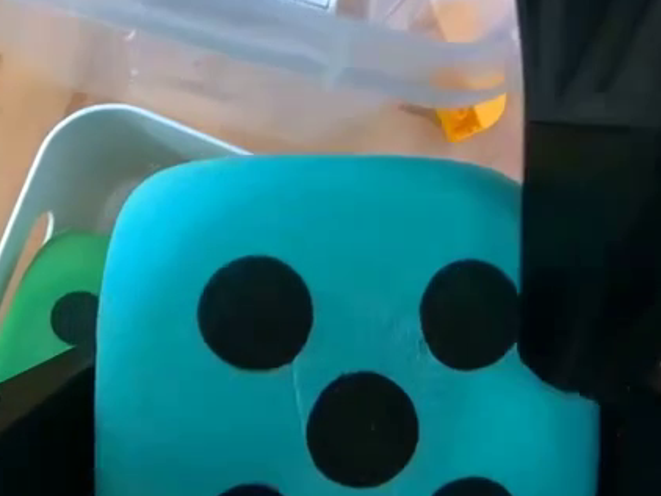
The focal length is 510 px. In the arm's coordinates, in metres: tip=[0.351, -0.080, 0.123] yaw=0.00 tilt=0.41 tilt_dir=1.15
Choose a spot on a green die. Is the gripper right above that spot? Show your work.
Green die: pixel (54, 319)
Spot straight below the gripper: (330, 341)
Error right in the picture ≈ -0.071 m
Error up in the picture ≈ 0.000 m
Picture right, in the arm's axes = (cos(yaw), sin(yaw)) = (cos(0.00), sin(0.00)) = (1.000, 0.000)
Picture up, in the arm's axes = (-sin(yaw), cos(yaw)) = (0.000, 1.000)
Move = error right × picture right + error up × picture up = -0.071 × (1.000, 0.000) + 0.000 × (0.000, 1.000) = (-0.071, 0.000) m
Target = tip + move = (0.351, -0.080) + (-0.071, 0.000) = (0.280, -0.080) m
Distance to move = √((-0.071)² + 0.000²) = 0.071 m
Lined up (within 0.02 m)? 0.071 ≥ 0.02, so no
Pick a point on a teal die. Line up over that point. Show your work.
Teal die: pixel (350, 376)
Spot straight below the gripper: (330, 341)
Error right in the picture ≈ -0.006 m, after correcting for the viewing angle (in raw pixels, the point is right of the landing spot)
Error up in the picture ≈ 0.000 m
Picture right, in the arm's axes = (cos(yaw), sin(yaw)) = (cos(0.00), sin(0.00)) = (1.000, 0.000)
Picture up, in the arm's axes = (-sin(yaw), cos(yaw)) = (0.000, 1.000)
Move = error right × picture right + error up × picture up = -0.006 × (1.000, 0.000) + 0.000 × (0.000, 1.000) = (-0.006, 0.000) m
Target = tip + move = (0.351, -0.080) + (-0.006, 0.000) = (0.345, -0.080) m
Distance to move = √((-0.006)² + 0.000²) = 0.006 m
Lined up before moving (within 0.02 m)? 0.006 < 0.02, so yes
